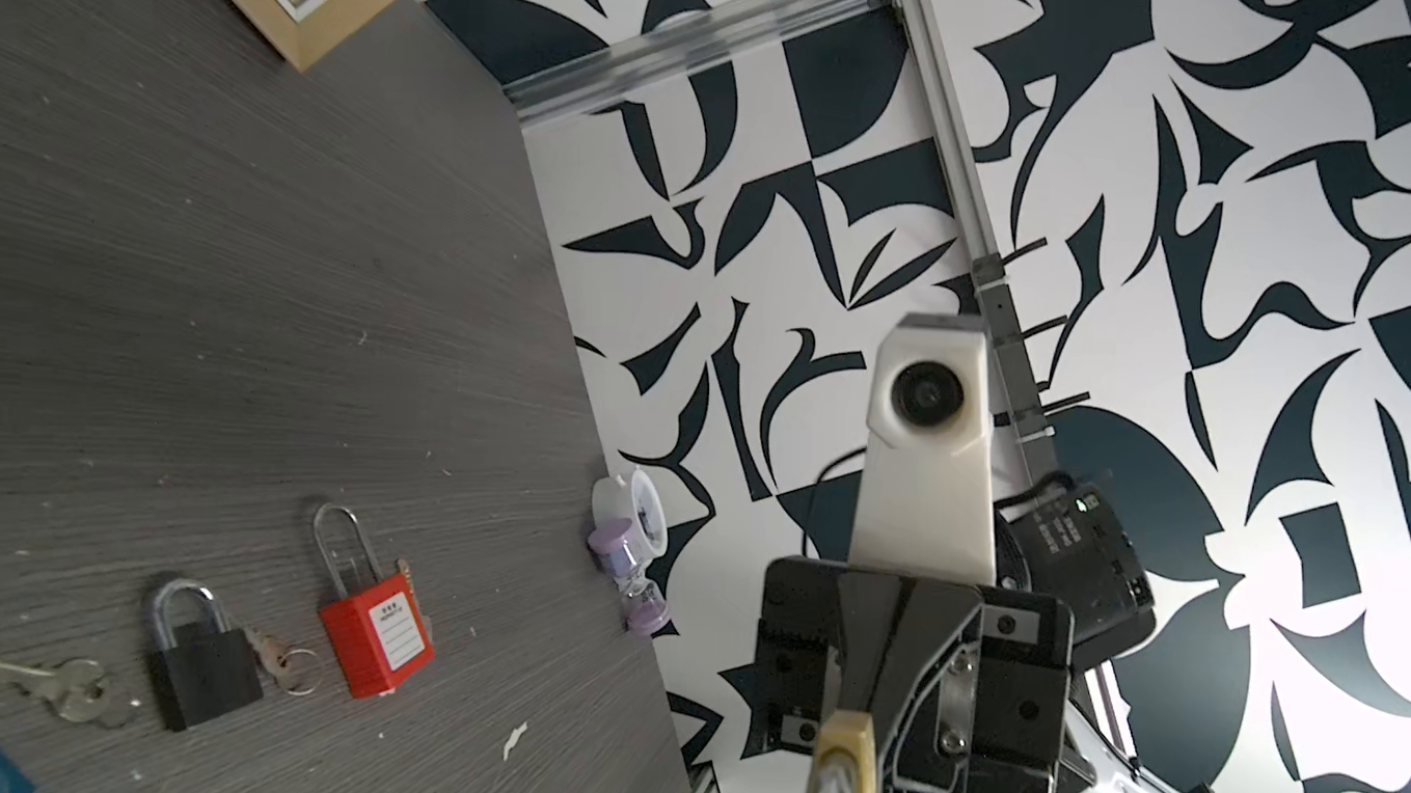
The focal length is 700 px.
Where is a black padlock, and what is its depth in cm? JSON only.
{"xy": [198, 663], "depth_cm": 25.6}
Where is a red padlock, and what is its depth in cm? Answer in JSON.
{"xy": [379, 629], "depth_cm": 33.3}
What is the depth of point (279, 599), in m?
0.308
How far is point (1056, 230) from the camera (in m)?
0.751
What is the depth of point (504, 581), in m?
0.487
